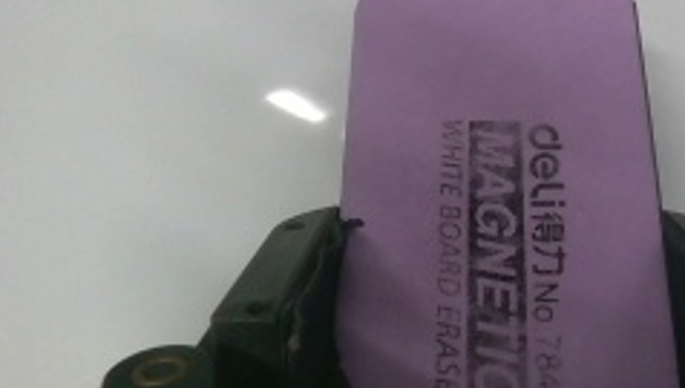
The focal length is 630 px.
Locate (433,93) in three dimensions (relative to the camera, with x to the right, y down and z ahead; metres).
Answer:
(0.014, -0.015, 0.093)

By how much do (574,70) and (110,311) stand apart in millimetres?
101

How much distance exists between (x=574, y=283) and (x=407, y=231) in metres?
0.024

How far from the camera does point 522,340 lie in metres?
0.077

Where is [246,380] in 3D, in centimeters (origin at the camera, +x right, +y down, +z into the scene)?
(-1.0, 2.1, 7.0)

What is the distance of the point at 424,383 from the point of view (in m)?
0.079

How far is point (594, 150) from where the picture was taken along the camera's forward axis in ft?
0.277

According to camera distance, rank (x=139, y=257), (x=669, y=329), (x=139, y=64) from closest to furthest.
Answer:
1. (x=669, y=329)
2. (x=139, y=257)
3. (x=139, y=64)

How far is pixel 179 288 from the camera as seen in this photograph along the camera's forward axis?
5.20 inches

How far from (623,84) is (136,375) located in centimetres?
7.4

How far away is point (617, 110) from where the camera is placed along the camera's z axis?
8.6 cm

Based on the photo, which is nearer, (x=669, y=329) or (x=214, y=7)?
(x=669, y=329)

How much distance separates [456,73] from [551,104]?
1.5 cm

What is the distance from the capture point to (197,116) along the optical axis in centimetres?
14.9

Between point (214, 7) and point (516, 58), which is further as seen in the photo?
point (214, 7)

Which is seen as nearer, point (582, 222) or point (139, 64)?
point (582, 222)

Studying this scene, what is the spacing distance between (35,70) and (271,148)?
0.065 m

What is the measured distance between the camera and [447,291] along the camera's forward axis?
82 millimetres

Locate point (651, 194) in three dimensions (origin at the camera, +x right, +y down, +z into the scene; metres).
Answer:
(0.042, 0.000, 0.081)

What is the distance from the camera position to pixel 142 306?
132mm

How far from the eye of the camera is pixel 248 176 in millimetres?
139

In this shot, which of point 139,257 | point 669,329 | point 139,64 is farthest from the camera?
point 139,64

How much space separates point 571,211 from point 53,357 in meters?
0.105
